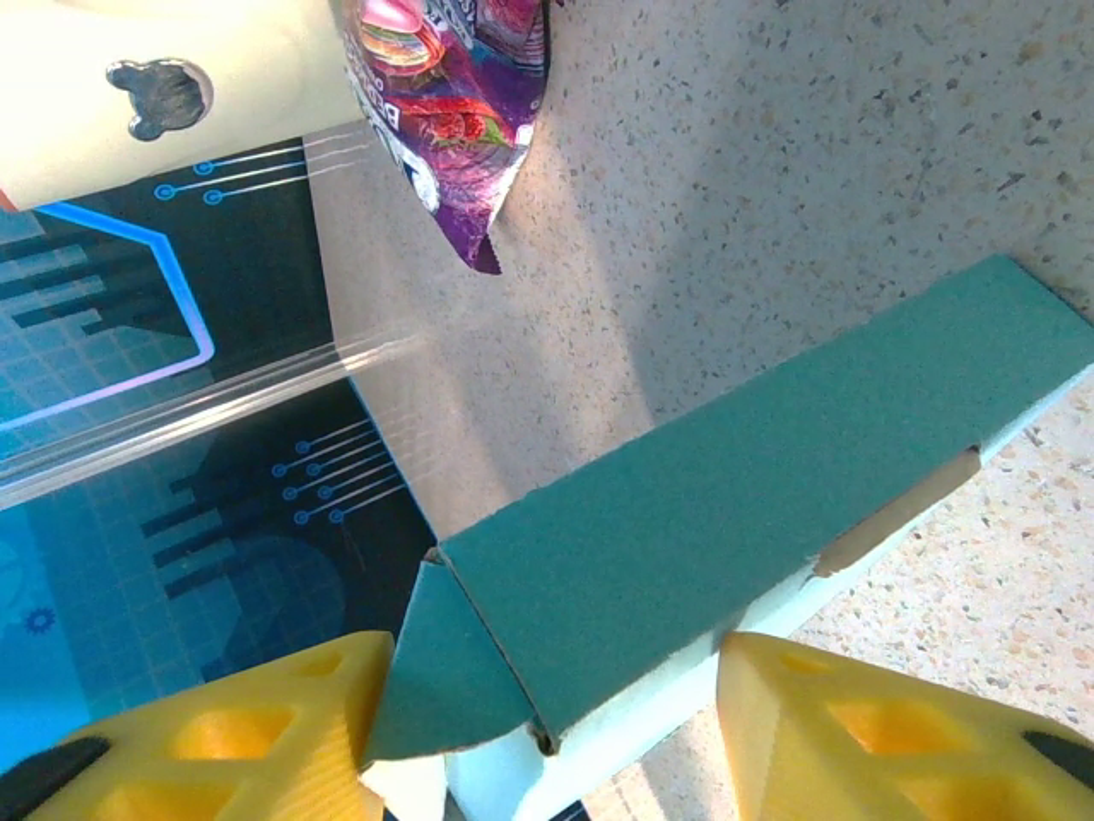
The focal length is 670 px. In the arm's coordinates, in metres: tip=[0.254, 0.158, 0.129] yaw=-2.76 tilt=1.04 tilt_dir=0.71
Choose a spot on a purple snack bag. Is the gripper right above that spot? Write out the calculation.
Purple snack bag: at (450, 93)
Spot straight below the gripper: (559, 666)
Error right in the image ≈ -0.218 m
Error up in the image ≈ 0.008 m
Image right, in the arm's axes = (cos(yaw), sin(yaw)) = (cos(-2.76), sin(-2.76)) = (-0.928, -0.372)
Image up, in the arm's axes = (-sin(yaw), cos(yaw)) = (0.372, -0.928)
Move = error right × image right + error up × image up = -0.218 × (-0.928, -0.372) + 0.008 × (0.372, -0.928) = (0.205, 0.074) m
New position = tip + move = (0.254, 0.158) + (0.205, 0.074) = (0.459, 0.232) m
Length of the move = √(0.205² + 0.074²) = 0.218 m
Lined up (within 0.02 m)? 0.218 ≥ 0.02, so no
